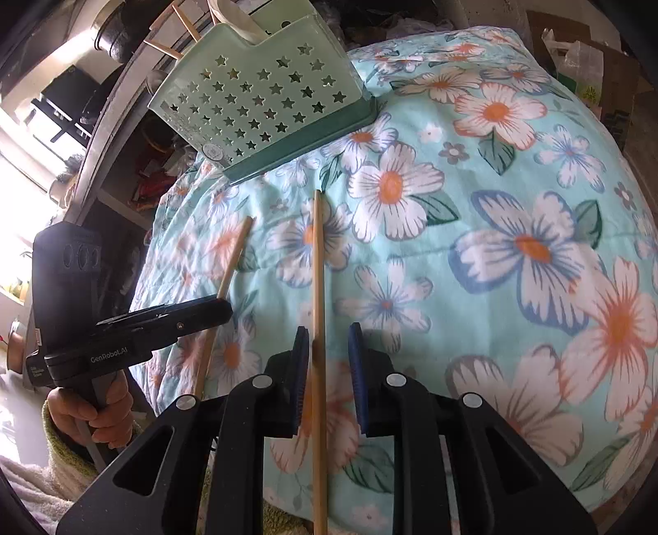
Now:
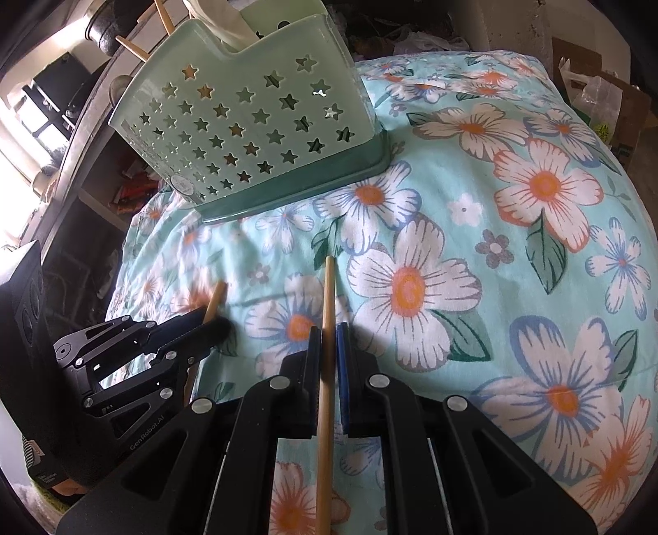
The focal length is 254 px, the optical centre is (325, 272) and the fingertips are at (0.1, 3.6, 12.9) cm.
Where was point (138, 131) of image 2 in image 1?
[176, 108]
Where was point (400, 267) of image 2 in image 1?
[384, 172]
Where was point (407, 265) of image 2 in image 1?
[388, 170]
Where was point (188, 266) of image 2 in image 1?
[219, 218]
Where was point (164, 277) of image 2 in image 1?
[196, 232]
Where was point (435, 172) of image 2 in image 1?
[408, 115]
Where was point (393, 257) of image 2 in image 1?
[378, 167]
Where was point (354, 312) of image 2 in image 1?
[353, 212]
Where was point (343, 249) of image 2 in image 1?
[342, 172]
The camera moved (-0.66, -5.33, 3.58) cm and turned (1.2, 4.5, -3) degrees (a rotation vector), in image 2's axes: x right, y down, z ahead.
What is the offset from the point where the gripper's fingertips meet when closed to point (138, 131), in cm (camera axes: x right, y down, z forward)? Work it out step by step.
In image 1: (176, 108)
Lens distortion: too large to triangulate
Depth by eye ~ 12.6 cm
Right of the camera ~ -13.8 cm
Down from the camera ~ -10.4 cm
Offset = (right, down, depth) - fingertips = (-13.8, -10.4, 12.6) - (0.1, 3.6, 12.9) = (-13.9, -14.0, -0.3) cm
Between the fingers? no
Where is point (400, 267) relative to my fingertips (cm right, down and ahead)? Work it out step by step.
In image 1: (384, 172)
Lens distortion: too large to triangulate
Depth by eye ~ 11.2 cm
Right of the camera = (x - centre x) * depth / focal length = (400 - 325) * 11.2 / 254 = 3.3 cm
Down from the camera = (y - centre y) * depth / focal length = (267 - 272) * 11.2 / 254 = -0.2 cm
Offset = (right, down, depth) - fingertips = (3.3, -0.2, 11.2) - (0.1, 3.6, 12.9) = (3.2, -3.8, -1.7) cm
Between the fingers? no
